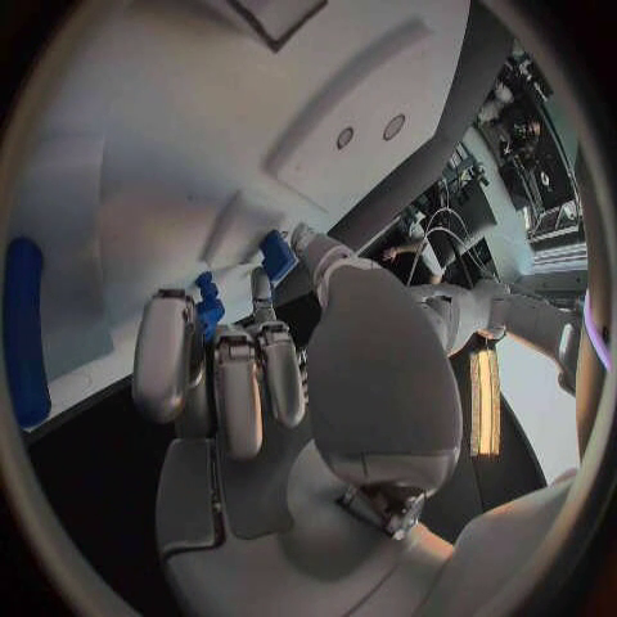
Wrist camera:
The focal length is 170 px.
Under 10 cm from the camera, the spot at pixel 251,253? no
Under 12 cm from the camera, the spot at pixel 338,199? no
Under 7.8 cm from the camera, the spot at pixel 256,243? no
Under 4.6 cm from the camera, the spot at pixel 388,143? no
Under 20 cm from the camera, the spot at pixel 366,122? yes
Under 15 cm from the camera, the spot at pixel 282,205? yes
